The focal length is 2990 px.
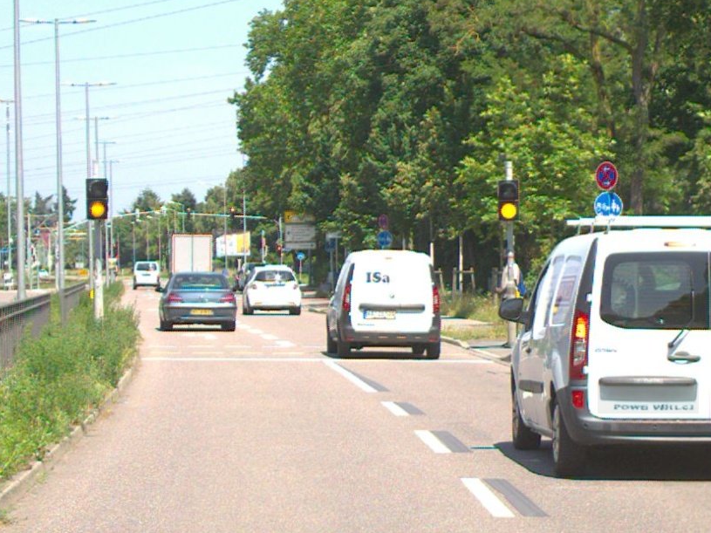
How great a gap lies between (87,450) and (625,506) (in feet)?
18.2

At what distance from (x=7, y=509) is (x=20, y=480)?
1.67m

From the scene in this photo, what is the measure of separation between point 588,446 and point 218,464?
311cm

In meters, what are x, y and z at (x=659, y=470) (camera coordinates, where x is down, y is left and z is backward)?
(1.50, -2.24, -22.05)

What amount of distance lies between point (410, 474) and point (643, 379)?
1.98 metres

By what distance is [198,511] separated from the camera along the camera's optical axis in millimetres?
18207

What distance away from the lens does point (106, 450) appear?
931 inches

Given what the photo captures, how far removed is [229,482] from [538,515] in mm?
2954

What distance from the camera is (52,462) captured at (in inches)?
801

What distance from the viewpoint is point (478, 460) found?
22.9 m

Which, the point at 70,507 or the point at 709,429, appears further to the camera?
the point at 709,429

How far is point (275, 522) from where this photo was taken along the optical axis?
685 inches

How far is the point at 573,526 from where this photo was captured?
1736cm

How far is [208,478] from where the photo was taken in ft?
67.9

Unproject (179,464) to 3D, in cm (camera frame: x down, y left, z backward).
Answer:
(147, 132, -2233)

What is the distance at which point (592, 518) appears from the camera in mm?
17994

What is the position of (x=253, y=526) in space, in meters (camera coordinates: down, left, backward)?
(1.47, 0.58, -17.03)

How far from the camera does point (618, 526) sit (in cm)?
1750

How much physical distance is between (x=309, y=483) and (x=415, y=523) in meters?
3.09
